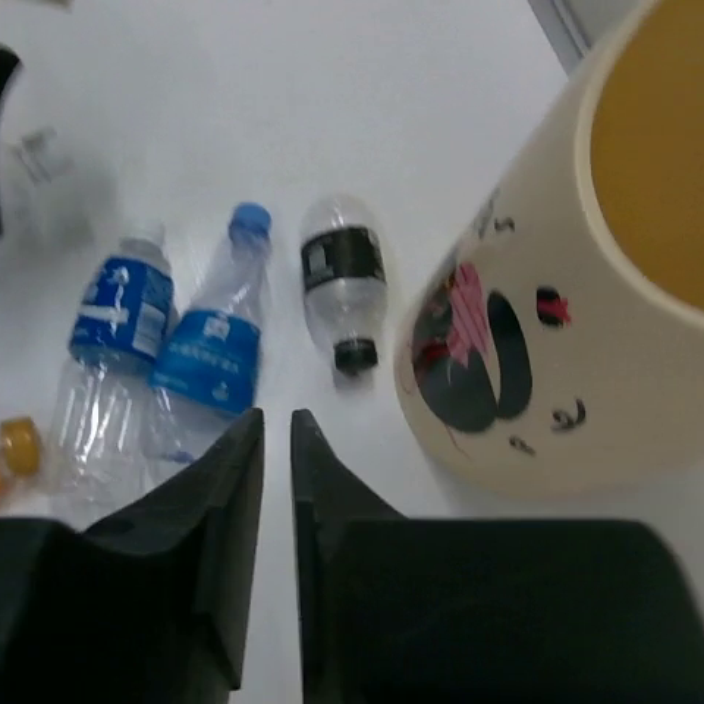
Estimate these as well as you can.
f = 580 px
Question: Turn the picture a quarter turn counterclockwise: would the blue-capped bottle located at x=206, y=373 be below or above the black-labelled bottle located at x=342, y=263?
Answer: below

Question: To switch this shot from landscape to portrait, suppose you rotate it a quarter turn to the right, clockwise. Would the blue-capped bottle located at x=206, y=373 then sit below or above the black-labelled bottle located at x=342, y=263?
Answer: above

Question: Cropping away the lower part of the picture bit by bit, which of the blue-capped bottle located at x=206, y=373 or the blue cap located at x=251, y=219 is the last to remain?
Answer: the blue cap

